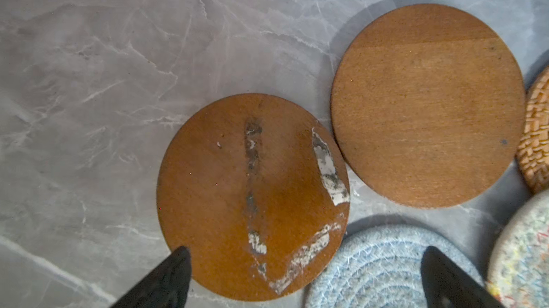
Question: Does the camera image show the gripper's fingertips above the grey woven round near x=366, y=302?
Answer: yes

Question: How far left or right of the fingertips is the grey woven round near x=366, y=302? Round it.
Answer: right 4 centimetres

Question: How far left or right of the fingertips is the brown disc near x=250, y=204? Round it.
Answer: left 3 centimetres

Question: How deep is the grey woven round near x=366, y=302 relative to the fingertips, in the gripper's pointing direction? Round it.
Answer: 2 centimetres

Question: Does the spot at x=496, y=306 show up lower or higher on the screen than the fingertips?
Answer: lower

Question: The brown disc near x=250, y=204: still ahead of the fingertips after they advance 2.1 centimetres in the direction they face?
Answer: yes

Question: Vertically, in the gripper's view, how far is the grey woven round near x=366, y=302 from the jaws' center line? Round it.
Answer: down 6 centimetres

